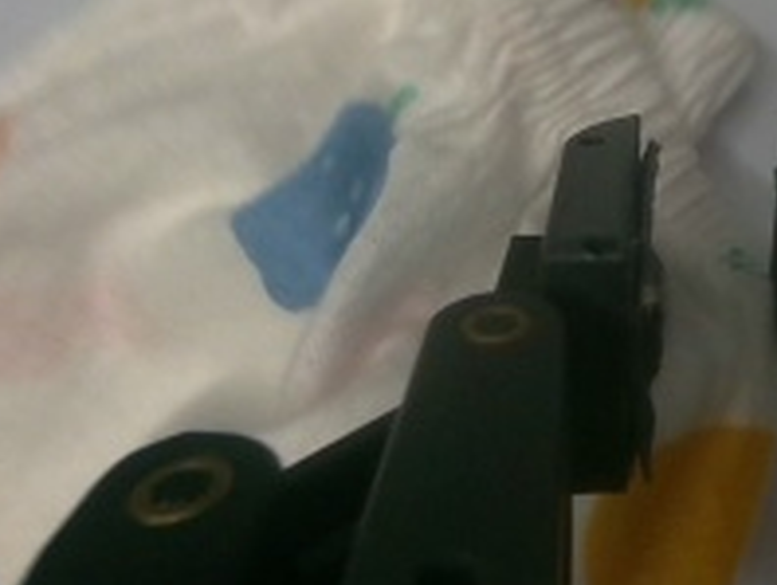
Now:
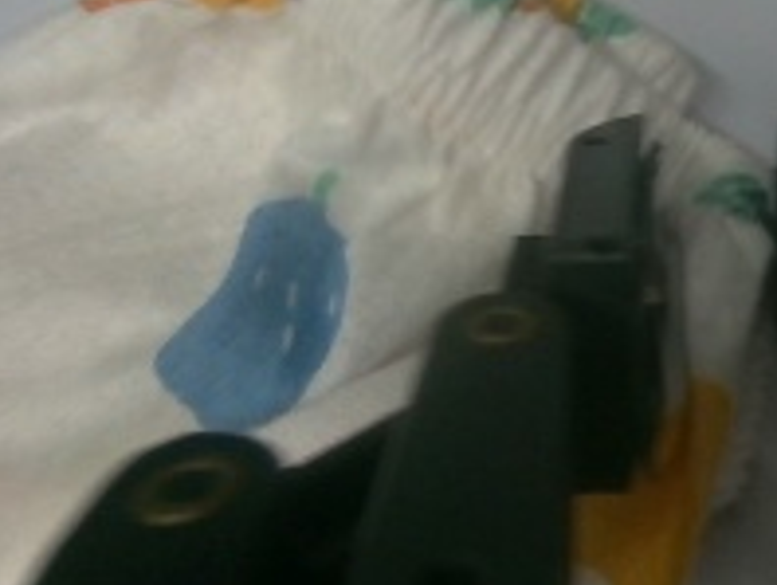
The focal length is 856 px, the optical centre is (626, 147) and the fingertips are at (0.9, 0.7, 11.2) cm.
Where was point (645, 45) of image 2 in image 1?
[714, 23]
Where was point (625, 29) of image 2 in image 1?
[698, 6]
